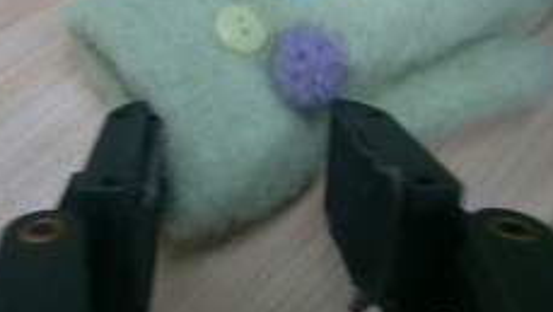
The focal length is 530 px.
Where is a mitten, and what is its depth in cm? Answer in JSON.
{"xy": [319, 42], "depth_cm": 10.3}
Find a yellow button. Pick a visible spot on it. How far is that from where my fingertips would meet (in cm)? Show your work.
Where the fingertips would meet: pixel (247, 139), depth ≈ 11.4 cm
Yellow button: pixel (242, 30), depth ≈ 10.7 cm
Forward = object depth - fingertip depth = 10.7 - 11.4 = -0.7 cm
Right of the fingertips ≈ -0.1 cm
Down from the fingertips ≈ -2.3 cm
Total distance = √(forward² + right² + down²) = √((-0.7)² + (-0.1)² + (-2.3)²) = 2.4 cm
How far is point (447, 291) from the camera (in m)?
0.07
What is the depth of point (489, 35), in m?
0.11
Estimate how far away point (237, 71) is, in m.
0.10
